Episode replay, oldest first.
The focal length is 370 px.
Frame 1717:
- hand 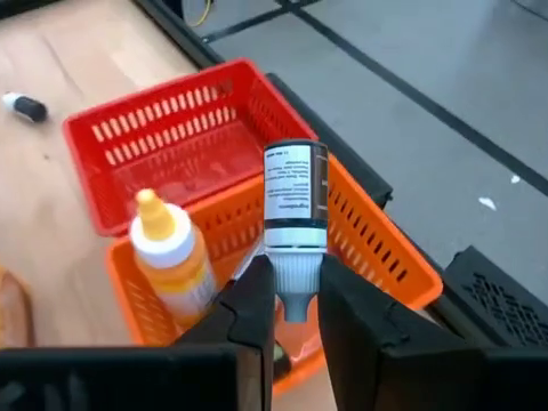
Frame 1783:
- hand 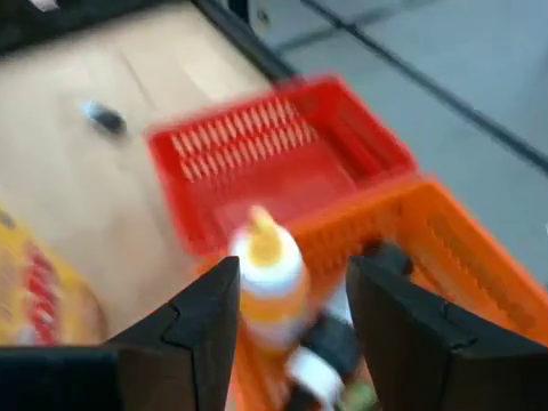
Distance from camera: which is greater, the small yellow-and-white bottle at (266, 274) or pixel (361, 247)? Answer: pixel (361, 247)
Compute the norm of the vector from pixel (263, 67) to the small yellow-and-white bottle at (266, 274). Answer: 29.1 cm
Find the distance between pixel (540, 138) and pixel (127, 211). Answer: 165.3 cm
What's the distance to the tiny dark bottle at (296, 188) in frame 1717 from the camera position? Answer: 9.6 cm
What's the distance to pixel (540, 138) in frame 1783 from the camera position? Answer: 145.8 cm
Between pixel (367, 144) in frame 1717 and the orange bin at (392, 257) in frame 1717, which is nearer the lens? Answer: the orange bin at (392, 257) in frame 1717
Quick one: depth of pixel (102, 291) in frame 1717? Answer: 24.5 cm
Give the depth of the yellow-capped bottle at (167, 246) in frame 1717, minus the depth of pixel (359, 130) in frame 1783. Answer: -11.4 cm
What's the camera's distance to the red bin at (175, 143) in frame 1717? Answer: 31.4 cm
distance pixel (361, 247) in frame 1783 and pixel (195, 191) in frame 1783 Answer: 13.4 cm
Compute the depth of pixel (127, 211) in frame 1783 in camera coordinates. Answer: 28.6 cm
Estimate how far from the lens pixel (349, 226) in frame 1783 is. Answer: 21.9 cm
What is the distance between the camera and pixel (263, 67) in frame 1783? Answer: 37.9 cm
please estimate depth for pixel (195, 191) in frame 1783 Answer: 29.1 cm
